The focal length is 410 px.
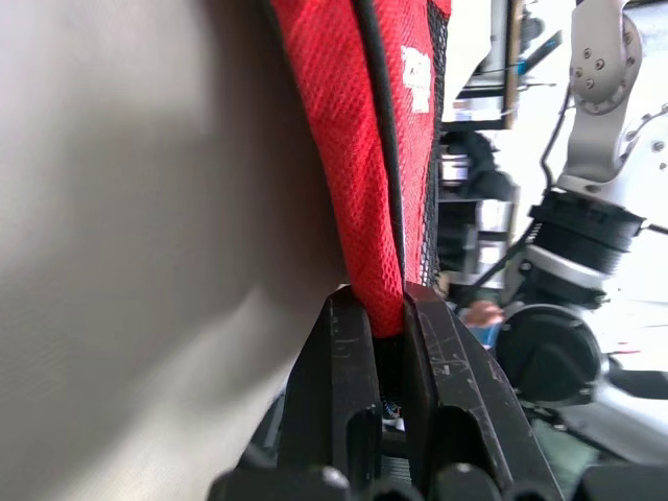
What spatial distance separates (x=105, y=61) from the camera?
0.252 feet

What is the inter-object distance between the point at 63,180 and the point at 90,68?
21mm

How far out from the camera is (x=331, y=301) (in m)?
0.079

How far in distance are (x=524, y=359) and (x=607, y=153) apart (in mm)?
130

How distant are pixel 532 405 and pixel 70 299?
0.266 m

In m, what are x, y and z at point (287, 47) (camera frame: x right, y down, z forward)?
(-0.008, -0.035, 0.069)

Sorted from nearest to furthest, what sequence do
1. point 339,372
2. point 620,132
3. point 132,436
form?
point 339,372, point 132,436, point 620,132

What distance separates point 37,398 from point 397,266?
74mm

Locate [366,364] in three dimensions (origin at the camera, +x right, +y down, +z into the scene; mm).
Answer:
(5, 18, 66)

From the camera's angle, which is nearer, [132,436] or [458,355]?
[458,355]

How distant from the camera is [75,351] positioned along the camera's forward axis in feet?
0.268

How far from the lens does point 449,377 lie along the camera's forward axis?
0.065 metres

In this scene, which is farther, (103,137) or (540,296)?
(540,296)

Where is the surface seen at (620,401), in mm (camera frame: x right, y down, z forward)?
(192, 100, 273)

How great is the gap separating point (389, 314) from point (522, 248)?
8.93 inches

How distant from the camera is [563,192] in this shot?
25.2 cm

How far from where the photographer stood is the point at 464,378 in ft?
0.214

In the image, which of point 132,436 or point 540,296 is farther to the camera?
point 540,296

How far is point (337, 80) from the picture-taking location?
6.8 cm

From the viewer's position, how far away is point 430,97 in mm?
103

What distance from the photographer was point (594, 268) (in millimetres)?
241

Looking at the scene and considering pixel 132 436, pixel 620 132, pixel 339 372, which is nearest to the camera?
pixel 339 372
